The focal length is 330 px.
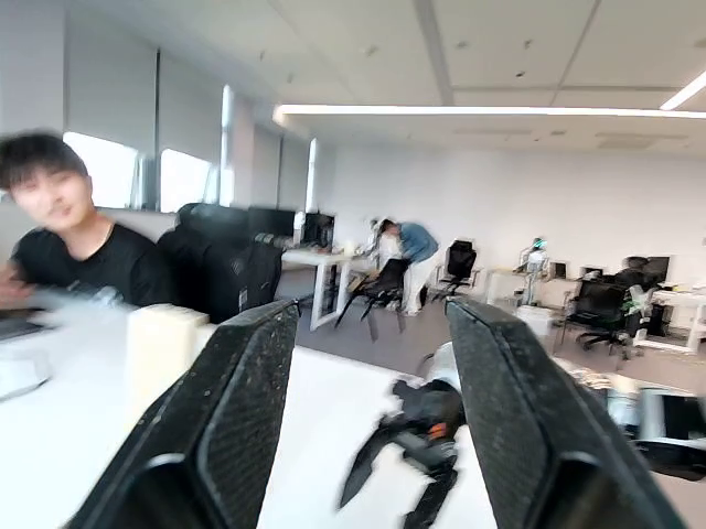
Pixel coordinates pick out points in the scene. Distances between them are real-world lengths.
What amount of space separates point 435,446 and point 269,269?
3.136 feet

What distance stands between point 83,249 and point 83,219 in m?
0.08

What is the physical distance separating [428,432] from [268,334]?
24.4cm

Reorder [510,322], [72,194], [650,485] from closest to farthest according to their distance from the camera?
[650,485] → [510,322] → [72,194]

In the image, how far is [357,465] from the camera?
28.5cm

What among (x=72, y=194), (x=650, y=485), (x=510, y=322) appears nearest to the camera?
(x=650, y=485)

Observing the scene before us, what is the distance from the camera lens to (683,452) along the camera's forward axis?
25.6cm

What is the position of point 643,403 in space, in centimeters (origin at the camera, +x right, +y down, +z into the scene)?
(24.1, 10.1, 28.5)

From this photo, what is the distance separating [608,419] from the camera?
0.05m

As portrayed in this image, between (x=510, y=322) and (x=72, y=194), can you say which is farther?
(x=72, y=194)

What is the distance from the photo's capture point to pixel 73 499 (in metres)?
0.32

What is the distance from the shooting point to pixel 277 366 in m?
0.08

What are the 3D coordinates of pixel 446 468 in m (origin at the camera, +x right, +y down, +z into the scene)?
(0.067, 0.147, 0.267)

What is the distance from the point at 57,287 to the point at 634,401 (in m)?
1.23

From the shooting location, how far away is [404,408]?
0.29 metres

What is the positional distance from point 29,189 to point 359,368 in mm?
802

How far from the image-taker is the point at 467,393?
0.08 metres

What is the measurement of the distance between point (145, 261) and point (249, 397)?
1.02m

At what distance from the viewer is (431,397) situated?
28.7 centimetres

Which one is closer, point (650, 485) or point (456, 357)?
point (650, 485)

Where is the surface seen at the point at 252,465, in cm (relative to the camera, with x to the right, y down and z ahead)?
(-2.2, 3.5, 6.5)

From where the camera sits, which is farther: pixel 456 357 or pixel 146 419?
pixel 456 357

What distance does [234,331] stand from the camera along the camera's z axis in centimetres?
6.9
